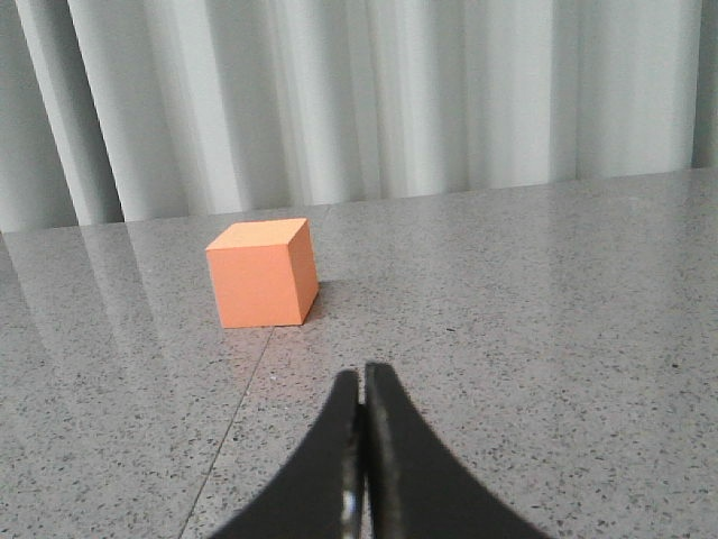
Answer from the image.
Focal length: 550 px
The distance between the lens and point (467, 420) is 0.276 m.
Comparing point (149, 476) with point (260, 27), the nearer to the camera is point (149, 476).
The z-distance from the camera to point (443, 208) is 0.639 m.
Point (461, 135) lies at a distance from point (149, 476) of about 0.551 m.
